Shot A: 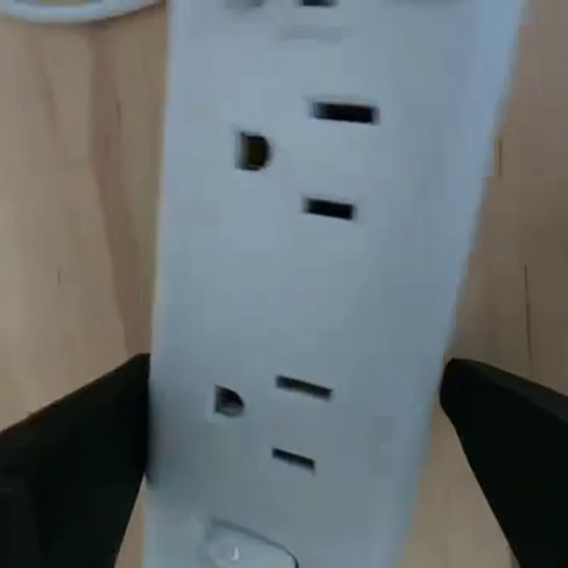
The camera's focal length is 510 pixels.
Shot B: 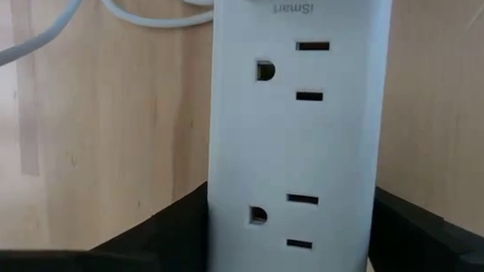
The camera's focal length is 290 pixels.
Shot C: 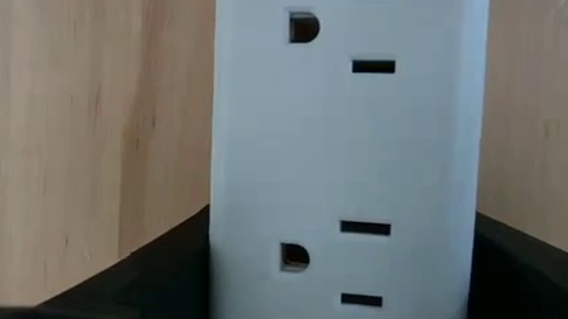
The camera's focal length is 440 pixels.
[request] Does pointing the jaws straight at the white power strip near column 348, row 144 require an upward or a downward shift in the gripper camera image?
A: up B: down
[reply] A: up
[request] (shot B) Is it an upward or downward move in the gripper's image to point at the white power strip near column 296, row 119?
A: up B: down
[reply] A: up
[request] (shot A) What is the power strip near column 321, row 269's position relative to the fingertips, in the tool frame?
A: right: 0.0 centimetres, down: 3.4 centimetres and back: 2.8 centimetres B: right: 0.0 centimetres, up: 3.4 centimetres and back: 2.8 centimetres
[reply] B: right: 0.0 centimetres, up: 3.4 centimetres and back: 2.8 centimetres
